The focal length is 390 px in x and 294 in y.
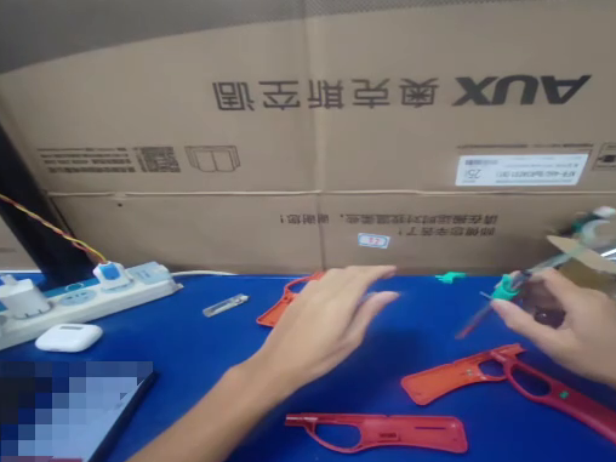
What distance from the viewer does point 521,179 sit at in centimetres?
44.5

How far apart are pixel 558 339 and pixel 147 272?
503 millimetres

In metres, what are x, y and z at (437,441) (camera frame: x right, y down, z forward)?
(0.106, 0.227, 0.287)

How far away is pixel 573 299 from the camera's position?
26.0cm

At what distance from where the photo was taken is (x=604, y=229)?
453mm

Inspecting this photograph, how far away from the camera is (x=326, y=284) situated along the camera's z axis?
1.096 ft

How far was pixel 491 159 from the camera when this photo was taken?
17.30 inches

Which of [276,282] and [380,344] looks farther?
[276,282]

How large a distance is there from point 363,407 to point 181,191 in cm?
39.4

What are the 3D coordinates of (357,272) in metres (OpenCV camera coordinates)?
(0.045, 0.049, 0.337)

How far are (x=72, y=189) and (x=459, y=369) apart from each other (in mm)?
554

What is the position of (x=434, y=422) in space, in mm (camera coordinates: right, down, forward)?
(109, 219, 307)

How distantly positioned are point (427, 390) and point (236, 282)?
346mm

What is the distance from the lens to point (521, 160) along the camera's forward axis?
0.435 m

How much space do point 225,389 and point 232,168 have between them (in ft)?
1.079

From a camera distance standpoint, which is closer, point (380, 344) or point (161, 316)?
point (380, 344)

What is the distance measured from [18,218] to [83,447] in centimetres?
39.5

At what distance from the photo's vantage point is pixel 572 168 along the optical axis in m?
0.430

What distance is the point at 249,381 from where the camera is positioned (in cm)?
28.6

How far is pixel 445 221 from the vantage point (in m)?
0.500
